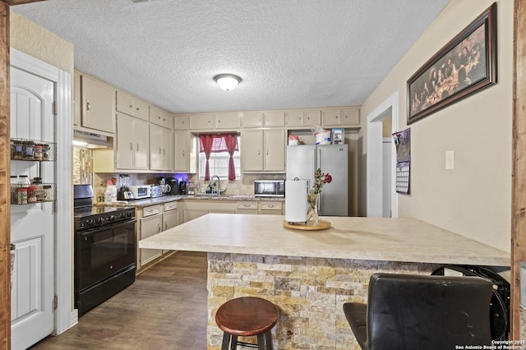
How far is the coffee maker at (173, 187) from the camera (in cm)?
473.8
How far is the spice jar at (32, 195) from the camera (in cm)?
174.6
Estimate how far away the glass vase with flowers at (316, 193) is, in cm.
165.7
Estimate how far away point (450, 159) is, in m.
1.591
